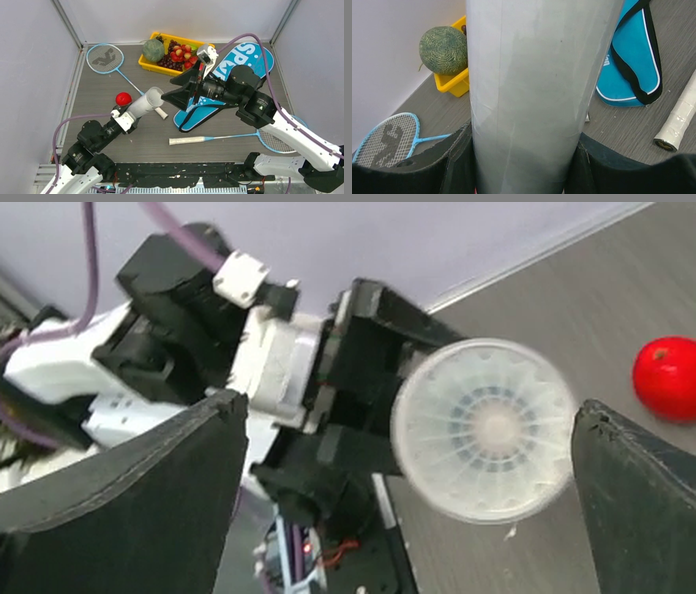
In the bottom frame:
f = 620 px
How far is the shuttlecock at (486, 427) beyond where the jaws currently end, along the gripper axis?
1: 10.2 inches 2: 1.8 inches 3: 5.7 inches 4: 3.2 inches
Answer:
2: 1.8 inches
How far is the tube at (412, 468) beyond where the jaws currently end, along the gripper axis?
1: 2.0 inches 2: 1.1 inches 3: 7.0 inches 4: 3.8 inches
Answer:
2: 1.1 inches
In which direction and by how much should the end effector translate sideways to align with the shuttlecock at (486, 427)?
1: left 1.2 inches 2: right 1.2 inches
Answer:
2: right 1.2 inches
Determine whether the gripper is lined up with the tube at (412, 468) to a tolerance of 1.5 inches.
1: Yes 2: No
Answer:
2: No
